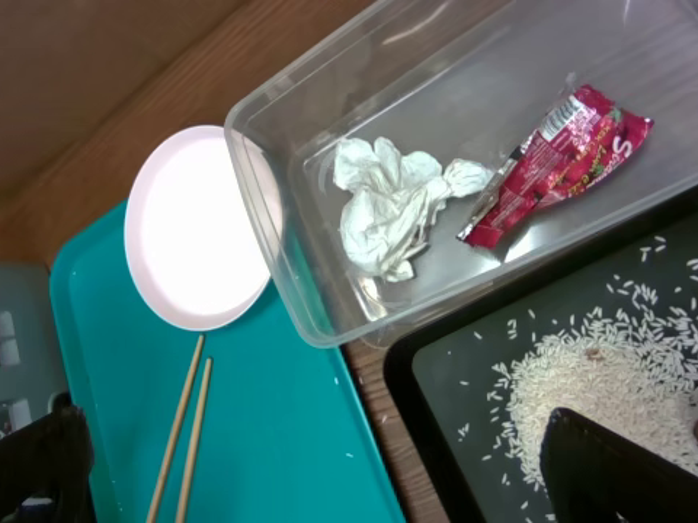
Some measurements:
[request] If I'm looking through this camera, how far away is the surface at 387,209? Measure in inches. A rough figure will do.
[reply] 14 in
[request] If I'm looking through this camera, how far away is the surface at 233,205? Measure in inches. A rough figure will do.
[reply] 17 in
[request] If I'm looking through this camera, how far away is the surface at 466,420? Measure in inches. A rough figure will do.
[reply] 14 in
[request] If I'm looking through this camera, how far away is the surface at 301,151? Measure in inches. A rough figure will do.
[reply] 16 in
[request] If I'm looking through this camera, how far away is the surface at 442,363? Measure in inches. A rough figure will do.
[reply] 14 in
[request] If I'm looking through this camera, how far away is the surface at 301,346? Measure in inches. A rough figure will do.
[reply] 16 in
